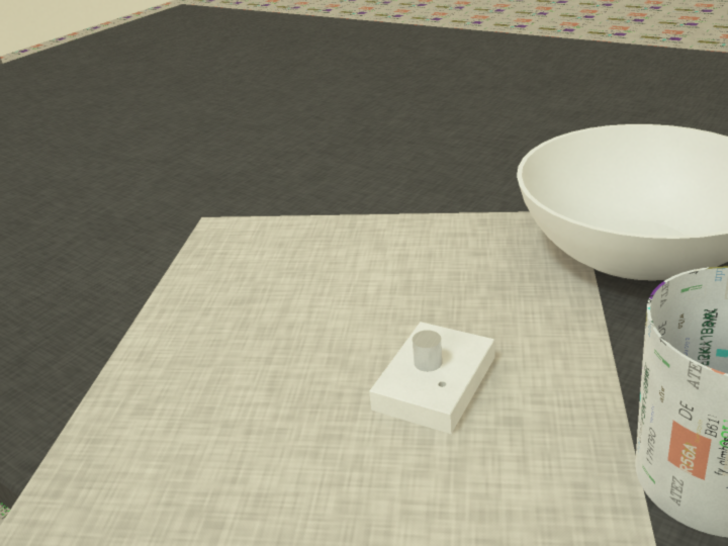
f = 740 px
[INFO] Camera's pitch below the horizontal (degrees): 33°
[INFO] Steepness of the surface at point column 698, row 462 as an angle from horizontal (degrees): 87°
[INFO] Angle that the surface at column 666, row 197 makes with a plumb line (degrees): 48°
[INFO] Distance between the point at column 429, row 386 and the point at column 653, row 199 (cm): 25.6 cm
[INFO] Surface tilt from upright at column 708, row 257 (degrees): 27°
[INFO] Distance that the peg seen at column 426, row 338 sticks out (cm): 1.6 cm
